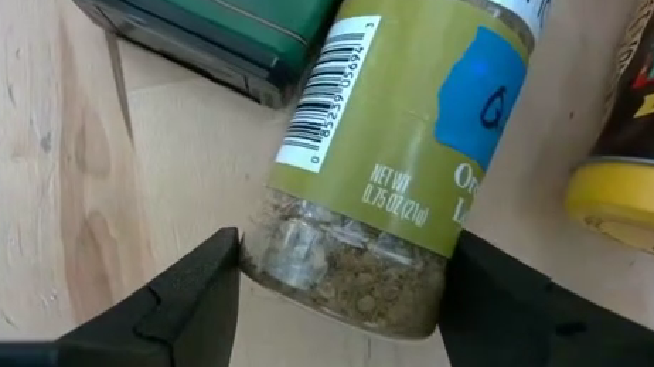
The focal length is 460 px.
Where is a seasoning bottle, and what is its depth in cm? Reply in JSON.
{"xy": [415, 81], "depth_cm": 8.1}
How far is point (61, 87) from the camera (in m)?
0.13
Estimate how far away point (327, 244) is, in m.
0.08
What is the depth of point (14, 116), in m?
0.13
